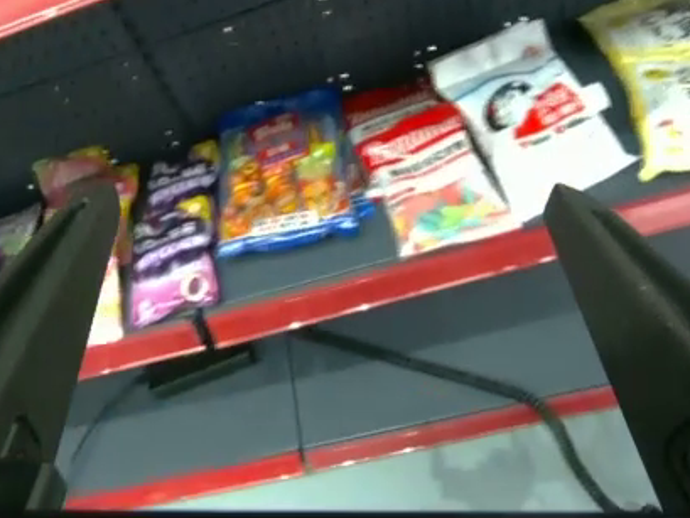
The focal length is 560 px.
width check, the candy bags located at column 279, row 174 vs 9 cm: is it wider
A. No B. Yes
B.
